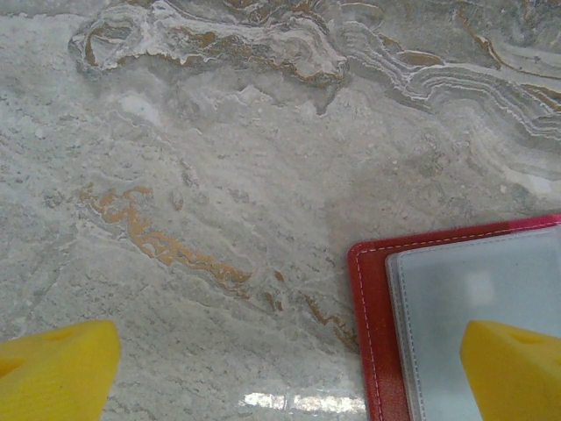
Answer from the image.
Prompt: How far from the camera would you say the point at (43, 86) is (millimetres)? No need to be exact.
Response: Maybe 131 mm.

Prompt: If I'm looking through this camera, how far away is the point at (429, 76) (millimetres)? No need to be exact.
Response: Looks like 128 mm.

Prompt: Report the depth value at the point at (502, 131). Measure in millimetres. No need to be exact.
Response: 127 mm.

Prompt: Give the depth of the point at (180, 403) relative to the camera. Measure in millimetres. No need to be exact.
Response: That's 127 mm.

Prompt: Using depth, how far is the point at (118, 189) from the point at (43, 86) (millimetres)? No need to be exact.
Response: That's roughly 50 mm.

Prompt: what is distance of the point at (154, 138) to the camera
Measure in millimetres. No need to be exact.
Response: That's 130 mm.

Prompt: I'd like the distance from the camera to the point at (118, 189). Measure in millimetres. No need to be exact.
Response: That's 129 mm.

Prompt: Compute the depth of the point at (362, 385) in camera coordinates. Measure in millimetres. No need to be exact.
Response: The depth is 125 mm.

